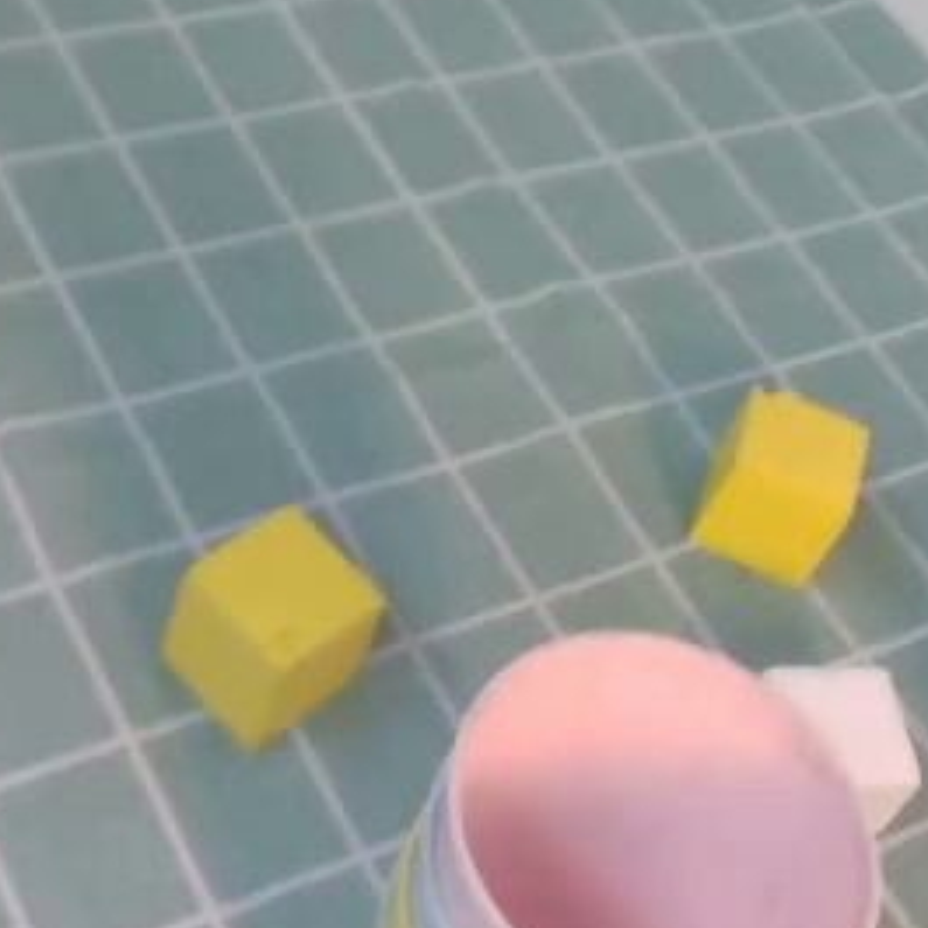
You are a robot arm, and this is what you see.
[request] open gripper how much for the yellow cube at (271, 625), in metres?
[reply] 0.045 meters
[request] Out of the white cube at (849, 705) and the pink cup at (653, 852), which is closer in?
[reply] The pink cup
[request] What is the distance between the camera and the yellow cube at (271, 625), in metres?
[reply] 0.471 meters
